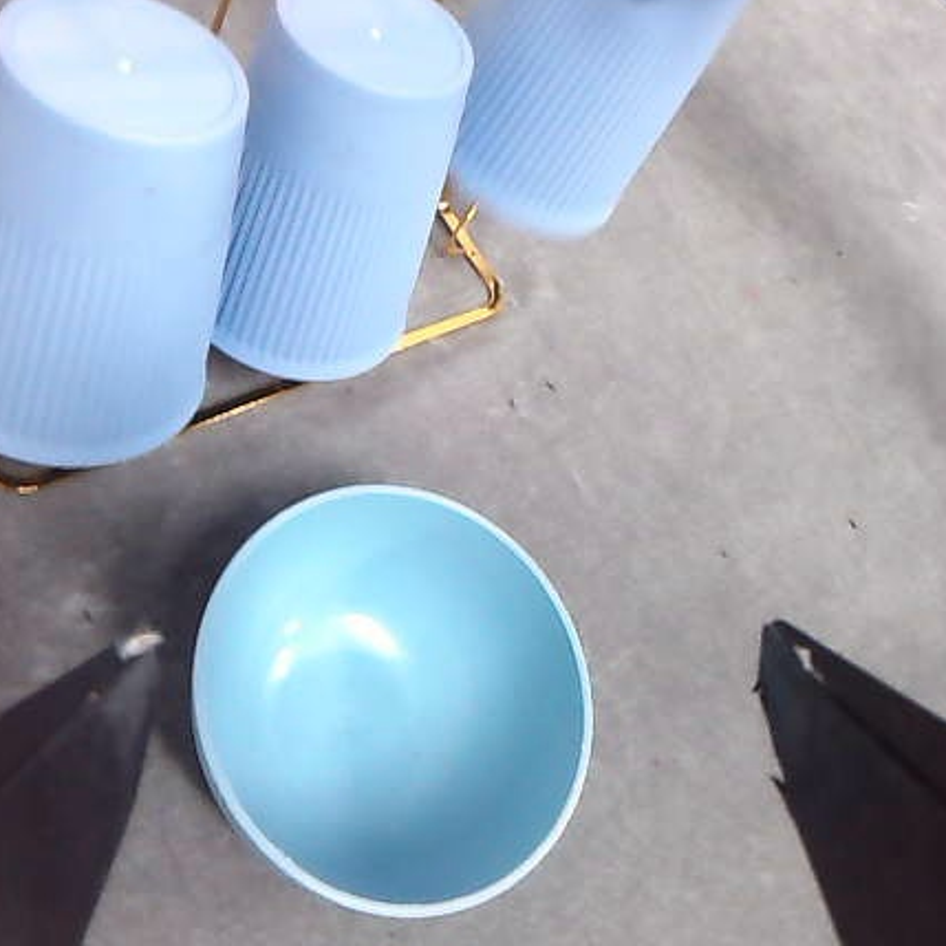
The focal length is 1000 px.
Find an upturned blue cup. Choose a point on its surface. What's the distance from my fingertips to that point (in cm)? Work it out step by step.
Where the fingertips would meet: at (467, 658), depth ≈ 12.3 cm
Upturned blue cup: at (572, 76), depth ≈ 30.6 cm
Ahead = object depth - fingertip depth = 30.6 - 12.3 = 18.3 cm
Right of the fingertips ≈ 3.3 cm
Down from the fingertips ≈ -13.4 cm
Distance = √(ahead² + right² + down²) = √(18.3² + 3.3² + (-13.4)²) = 22.9 cm
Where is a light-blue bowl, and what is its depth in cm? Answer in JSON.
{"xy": [395, 697], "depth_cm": 32.9}
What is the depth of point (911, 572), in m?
0.485
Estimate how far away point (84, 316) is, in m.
0.251
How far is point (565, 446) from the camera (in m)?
0.432
